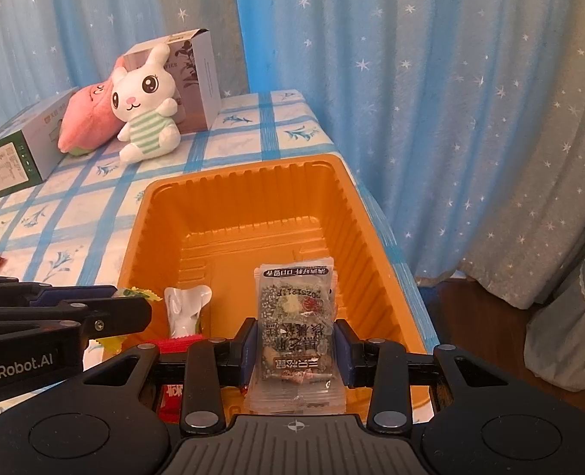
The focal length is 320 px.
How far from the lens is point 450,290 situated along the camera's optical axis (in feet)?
3.835

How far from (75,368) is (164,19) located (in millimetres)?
749

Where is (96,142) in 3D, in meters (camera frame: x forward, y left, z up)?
(0.551, 0.401, 0.199)

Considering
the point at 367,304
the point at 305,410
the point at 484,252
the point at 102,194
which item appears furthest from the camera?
the point at 484,252

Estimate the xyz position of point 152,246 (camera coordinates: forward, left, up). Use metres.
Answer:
(0.291, 0.135, -0.008)

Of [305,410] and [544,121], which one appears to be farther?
[544,121]

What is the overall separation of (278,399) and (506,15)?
2.793 feet

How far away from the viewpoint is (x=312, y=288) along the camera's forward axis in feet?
0.490

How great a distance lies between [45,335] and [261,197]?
29.6 cm

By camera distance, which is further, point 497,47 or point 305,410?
point 497,47

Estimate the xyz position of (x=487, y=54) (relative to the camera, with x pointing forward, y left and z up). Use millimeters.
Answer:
(569, -457, 440)

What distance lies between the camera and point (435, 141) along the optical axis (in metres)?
0.752

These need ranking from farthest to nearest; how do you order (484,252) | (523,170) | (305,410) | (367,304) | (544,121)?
(484,252)
(523,170)
(544,121)
(367,304)
(305,410)

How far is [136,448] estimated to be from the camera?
4.4 centimetres

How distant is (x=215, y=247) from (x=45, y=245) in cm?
27.8

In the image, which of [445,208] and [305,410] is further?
[445,208]

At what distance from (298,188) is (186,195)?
0.408ft

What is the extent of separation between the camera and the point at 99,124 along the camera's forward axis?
0.527 meters

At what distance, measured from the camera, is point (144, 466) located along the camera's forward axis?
0.040 m

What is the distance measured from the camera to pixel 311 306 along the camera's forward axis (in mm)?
143

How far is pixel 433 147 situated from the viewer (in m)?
0.766

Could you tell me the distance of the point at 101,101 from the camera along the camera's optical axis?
1.672ft

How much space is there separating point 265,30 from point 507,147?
0.695 meters
